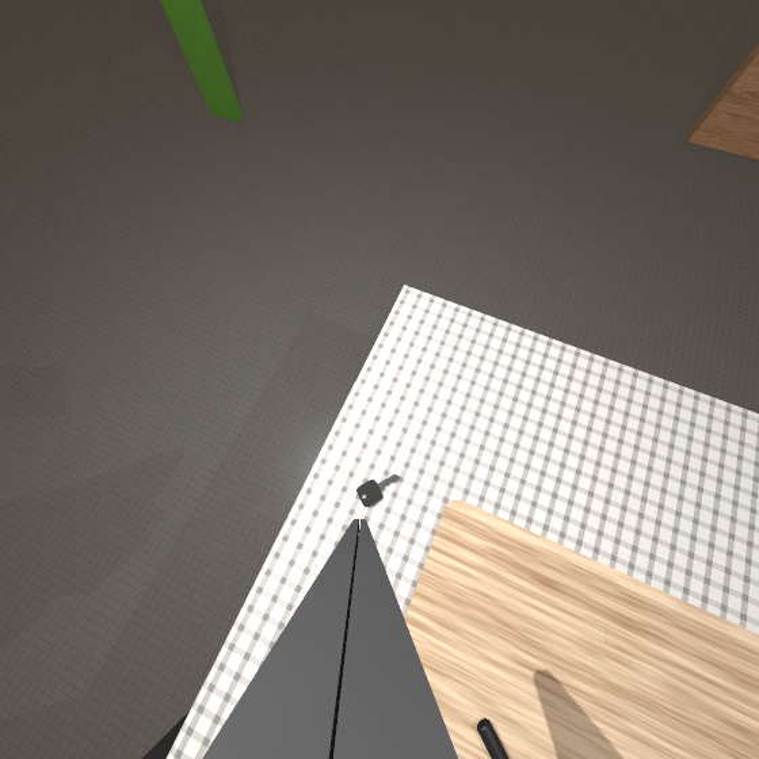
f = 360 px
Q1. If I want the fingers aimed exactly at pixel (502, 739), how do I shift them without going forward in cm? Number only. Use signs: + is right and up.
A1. (10.3, -23.9)

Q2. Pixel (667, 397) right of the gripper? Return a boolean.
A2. true

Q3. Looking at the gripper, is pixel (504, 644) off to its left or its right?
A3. right

